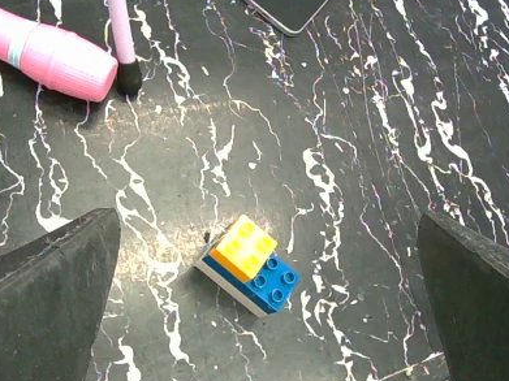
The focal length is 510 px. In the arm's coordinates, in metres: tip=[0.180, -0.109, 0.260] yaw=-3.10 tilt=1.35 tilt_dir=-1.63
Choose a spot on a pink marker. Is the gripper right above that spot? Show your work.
Pink marker: pixel (63, 60)
Spot straight below the gripper: (130, 329)
Error right in the image ≈ -0.076 m
Error up in the image ≈ 0.174 m
Image right, in the arm's axes = (cos(yaw), sin(yaw)) = (cos(-3.10), sin(-3.10)) = (-0.999, -0.042)
Image up, in the arm's axes = (-sin(yaw), cos(yaw)) = (0.042, -0.999)
Move = error right * image right + error up * image up = -0.076 * (-0.999, -0.042) + 0.174 * (0.042, -0.999) = (0.083, -0.171) m
New position = tip + move = (0.180, -0.109) + (0.083, -0.171) = (0.263, -0.280) m
Length of the move = sqrt(0.083^2 + (-0.171)^2) = 0.190 m
Lined up (within 0.02 m)? 0.190 >= 0.02, so no
